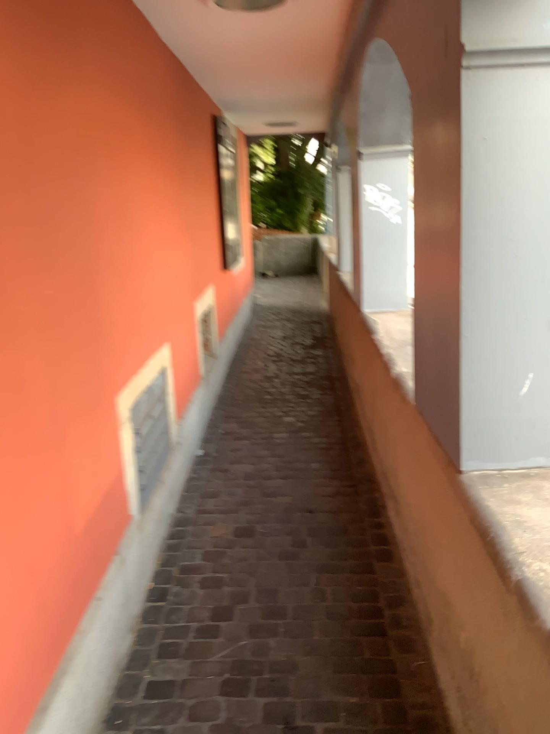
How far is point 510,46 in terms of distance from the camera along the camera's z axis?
126 cm

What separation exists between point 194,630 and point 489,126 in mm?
1770

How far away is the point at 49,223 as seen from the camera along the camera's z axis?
1572 millimetres

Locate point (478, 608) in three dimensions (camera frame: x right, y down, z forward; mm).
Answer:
(428, 513, 1295)

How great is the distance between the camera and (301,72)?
405 cm

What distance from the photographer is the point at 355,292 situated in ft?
12.5

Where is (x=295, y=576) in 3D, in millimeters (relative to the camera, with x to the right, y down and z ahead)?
(73, 813, 2355)

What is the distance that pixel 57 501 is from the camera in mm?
1564

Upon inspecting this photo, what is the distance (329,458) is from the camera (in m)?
3.40

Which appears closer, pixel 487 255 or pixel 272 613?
pixel 487 255

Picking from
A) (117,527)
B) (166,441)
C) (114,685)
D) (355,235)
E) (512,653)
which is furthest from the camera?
(355,235)

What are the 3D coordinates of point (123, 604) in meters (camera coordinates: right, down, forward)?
(-0.50, 0.79, 2.01)

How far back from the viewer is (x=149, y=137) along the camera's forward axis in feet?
9.12

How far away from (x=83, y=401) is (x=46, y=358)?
0.29m

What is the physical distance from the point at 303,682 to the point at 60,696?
28.2 inches

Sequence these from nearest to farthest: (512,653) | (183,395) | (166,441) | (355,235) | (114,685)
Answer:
(512,653)
(114,685)
(166,441)
(183,395)
(355,235)

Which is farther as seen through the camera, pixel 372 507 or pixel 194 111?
pixel 194 111

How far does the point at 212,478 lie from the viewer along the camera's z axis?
10.5 feet

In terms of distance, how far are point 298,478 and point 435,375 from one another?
164 cm

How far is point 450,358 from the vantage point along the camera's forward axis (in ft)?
4.85

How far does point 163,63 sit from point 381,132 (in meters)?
1.21

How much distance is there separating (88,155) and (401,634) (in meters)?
1.85

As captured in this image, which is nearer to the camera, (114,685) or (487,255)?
(487,255)
